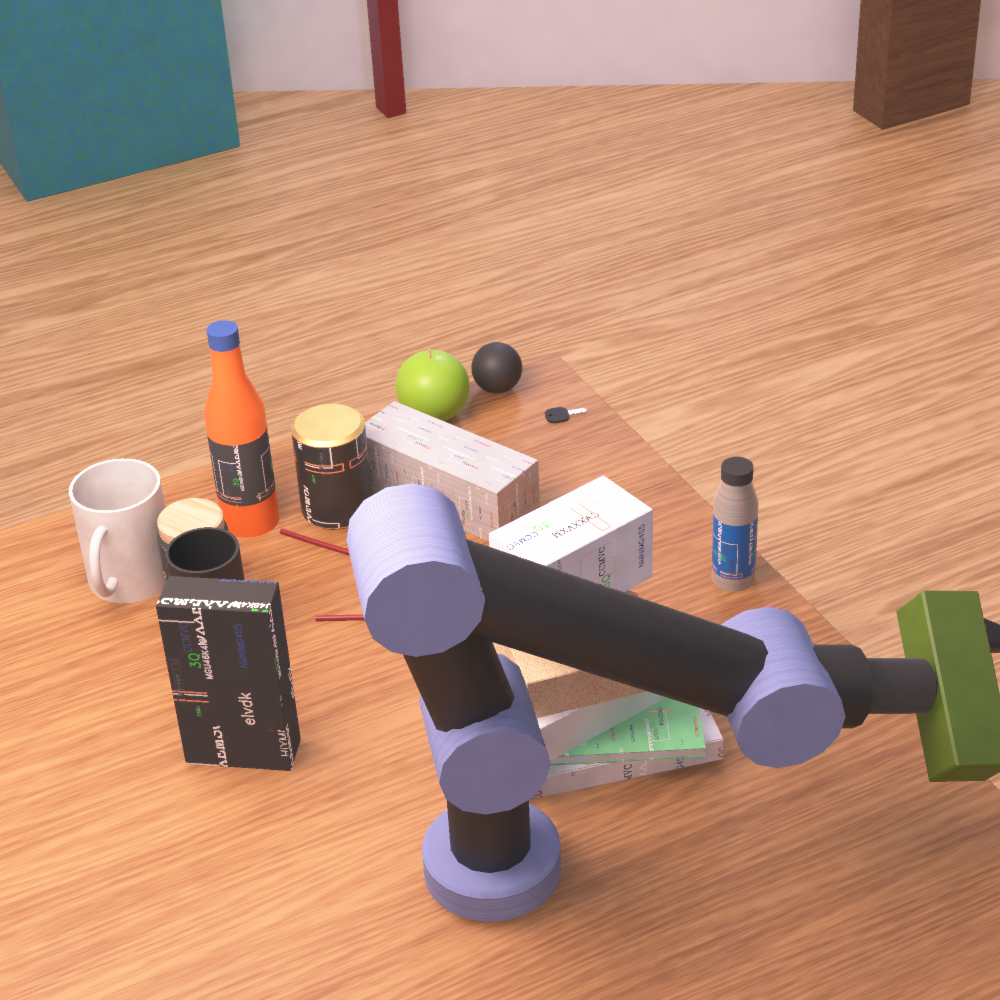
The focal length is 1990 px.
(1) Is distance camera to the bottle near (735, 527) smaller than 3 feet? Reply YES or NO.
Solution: NO
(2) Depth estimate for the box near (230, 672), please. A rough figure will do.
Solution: about 6 feet
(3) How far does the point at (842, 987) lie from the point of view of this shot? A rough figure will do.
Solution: about 5 feet
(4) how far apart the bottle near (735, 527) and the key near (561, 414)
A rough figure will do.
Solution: about 1 foot
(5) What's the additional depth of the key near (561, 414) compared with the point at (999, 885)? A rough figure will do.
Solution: about 2 feet
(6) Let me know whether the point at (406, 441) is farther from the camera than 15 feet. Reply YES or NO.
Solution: NO
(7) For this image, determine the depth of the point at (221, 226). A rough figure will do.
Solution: about 13 feet
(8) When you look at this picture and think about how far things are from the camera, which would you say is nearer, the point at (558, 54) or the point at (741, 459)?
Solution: the point at (741, 459)
